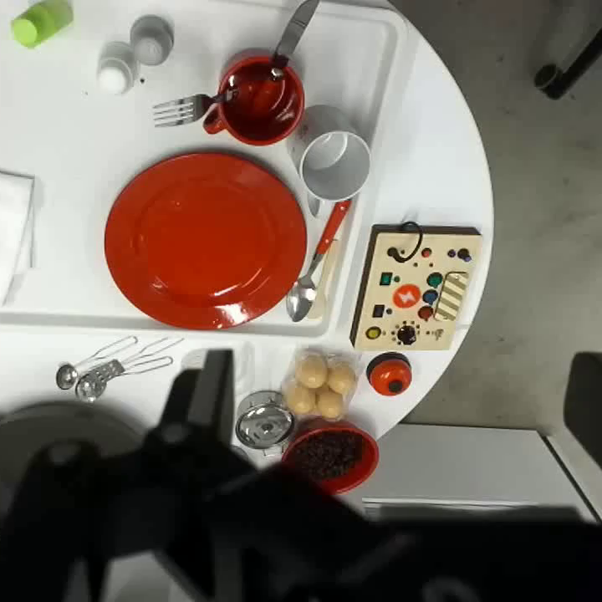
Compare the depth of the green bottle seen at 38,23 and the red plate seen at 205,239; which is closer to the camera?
the green bottle
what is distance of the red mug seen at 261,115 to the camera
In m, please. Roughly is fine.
0.68 metres
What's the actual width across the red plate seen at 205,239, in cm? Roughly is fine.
25 centimetres
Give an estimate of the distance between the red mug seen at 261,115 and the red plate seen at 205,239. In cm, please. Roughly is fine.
18 centimetres
